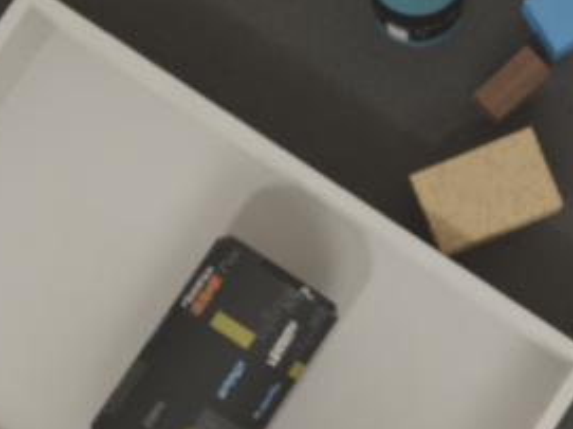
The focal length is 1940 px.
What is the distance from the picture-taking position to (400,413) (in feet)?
3.739

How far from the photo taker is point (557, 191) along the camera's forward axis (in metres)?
1.099

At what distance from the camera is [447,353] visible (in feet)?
3.742

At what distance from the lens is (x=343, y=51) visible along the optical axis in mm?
1164

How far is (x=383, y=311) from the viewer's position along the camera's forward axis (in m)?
1.146

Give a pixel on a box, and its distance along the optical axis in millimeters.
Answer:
(487,193), 1101 millimeters
